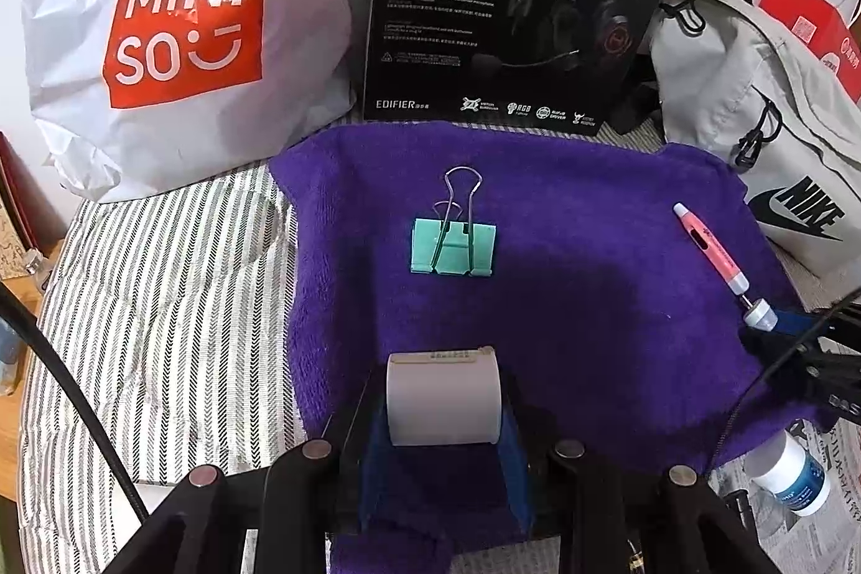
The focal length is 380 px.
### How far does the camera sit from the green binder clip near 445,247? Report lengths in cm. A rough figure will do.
19 centimeters, roughly.

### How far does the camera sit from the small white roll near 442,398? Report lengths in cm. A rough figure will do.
10 centimeters, roughly.

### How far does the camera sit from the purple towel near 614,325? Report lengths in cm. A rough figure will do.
19 centimeters, roughly.

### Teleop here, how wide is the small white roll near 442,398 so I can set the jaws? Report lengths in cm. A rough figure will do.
3 centimeters or so.

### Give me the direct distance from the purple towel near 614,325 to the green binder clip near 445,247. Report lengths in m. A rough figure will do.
The distance is about 0.10 meters.

